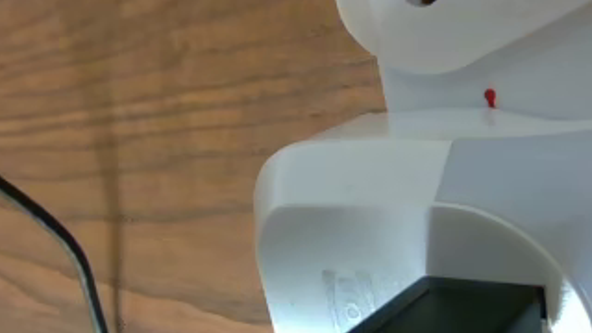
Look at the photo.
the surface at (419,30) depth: 10.0 cm
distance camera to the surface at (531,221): 6.9 cm
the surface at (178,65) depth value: 17.9 cm
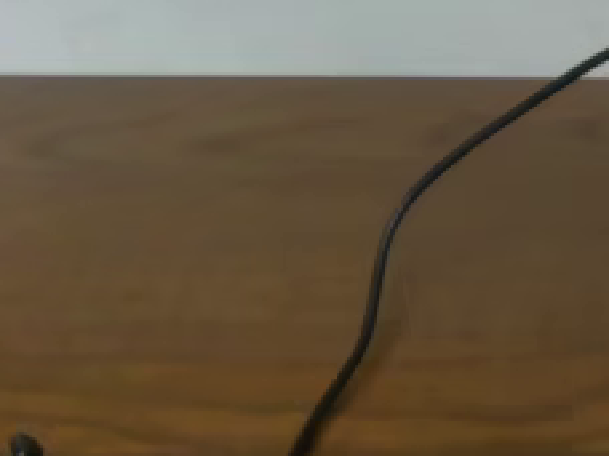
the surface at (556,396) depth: 33.2 cm
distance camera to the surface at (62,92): 62.8 cm
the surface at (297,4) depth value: 60.2 cm
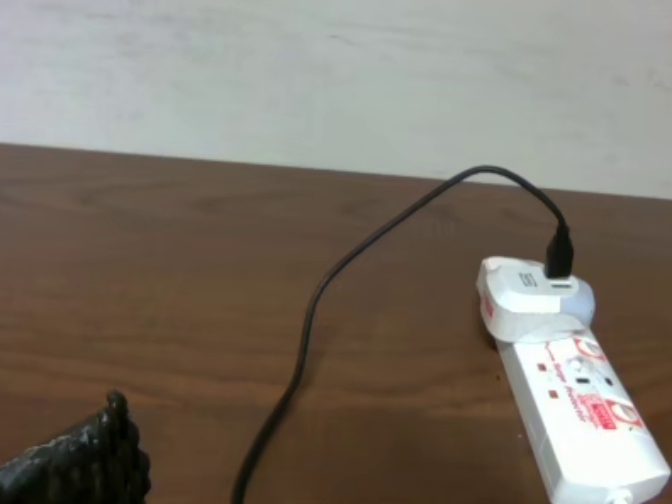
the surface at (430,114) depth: 58.1 cm
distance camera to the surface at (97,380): 33.3 cm
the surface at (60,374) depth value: 33.8 cm
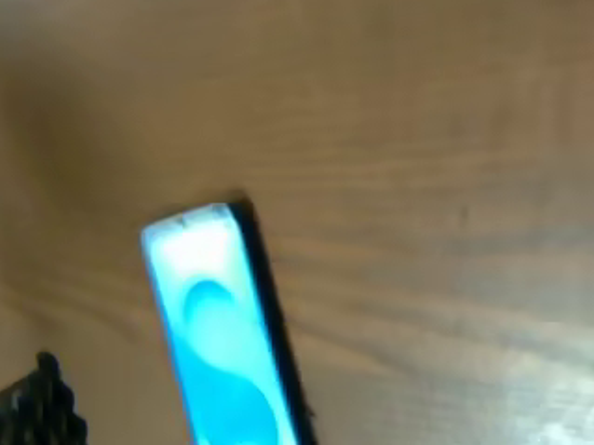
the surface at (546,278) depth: 20.7 cm
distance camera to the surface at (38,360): 42.0 cm
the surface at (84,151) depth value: 36.4 cm
